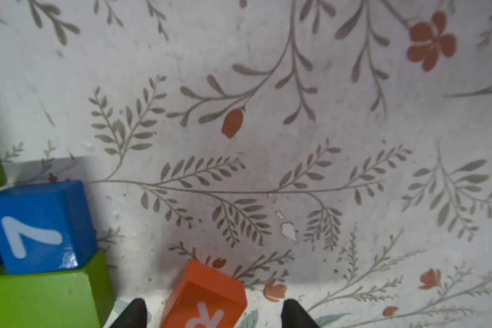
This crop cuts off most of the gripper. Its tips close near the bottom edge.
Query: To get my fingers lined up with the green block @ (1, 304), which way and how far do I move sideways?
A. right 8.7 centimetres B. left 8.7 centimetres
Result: B. left 8.7 centimetres
